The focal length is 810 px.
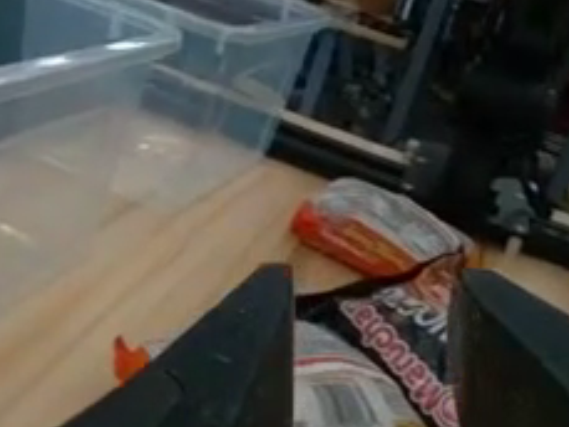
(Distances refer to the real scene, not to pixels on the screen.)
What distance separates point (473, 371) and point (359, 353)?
0.327 meters

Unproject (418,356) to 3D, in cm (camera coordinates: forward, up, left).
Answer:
(41.9, -7.3, -7.0)

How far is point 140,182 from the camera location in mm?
576

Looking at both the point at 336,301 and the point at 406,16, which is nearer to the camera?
the point at 336,301

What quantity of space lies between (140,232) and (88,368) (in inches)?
6.50

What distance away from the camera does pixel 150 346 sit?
38.1cm

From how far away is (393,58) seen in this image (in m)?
3.143

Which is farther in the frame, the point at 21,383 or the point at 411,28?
the point at 411,28

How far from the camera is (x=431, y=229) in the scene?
60.2 cm

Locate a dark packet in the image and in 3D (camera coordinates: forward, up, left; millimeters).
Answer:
(416, 343), at (423, -67, -69)

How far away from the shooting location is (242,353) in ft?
0.258

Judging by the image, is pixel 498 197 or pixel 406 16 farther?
pixel 406 16

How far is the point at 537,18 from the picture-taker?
65.2 centimetres

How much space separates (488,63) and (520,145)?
0.272ft

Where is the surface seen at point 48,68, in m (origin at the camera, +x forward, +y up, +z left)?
(0.326, 0.059, 0.095)

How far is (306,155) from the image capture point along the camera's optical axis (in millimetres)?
786

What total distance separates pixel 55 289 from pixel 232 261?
13.1cm

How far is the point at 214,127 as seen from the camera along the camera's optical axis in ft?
1.830
